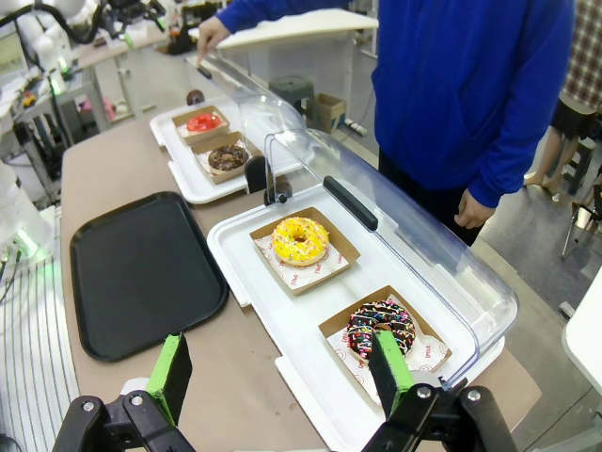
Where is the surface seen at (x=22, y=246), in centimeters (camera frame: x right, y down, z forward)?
(-73.8, 3.6, 68.4)

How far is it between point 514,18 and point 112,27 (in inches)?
32.53

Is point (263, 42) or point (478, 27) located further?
point (263, 42)

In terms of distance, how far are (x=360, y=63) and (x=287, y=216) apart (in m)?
3.380

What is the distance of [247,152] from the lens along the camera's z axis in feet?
2.532

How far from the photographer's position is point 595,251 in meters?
1.593

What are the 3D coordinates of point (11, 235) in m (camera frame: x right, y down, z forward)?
(-0.736, 0.008, 0.641)

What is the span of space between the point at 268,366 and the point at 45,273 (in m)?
0.645

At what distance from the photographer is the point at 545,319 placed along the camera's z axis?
4.357 feet

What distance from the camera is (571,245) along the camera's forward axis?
1.652 m

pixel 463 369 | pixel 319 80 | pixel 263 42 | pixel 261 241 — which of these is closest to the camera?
pixel 463 369

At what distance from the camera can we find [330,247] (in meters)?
0.570

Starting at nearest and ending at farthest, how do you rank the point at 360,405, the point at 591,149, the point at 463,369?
1. the point at 463,369
2. the point at 360,405
3. the point at 591,149

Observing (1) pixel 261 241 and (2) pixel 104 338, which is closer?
(2) pixel 104 338

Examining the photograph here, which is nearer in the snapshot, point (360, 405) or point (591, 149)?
point (360, 405)

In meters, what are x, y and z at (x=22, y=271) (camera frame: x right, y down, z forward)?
(-0.741, 0.103, 0.683)

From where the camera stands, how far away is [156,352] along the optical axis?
1.463ft

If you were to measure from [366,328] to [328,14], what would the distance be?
2450 mm

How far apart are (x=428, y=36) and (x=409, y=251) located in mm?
400

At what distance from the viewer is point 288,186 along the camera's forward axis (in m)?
0.616

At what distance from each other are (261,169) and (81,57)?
1.918 m

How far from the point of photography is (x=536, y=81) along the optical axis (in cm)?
41.0

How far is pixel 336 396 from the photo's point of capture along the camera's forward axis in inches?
15.68
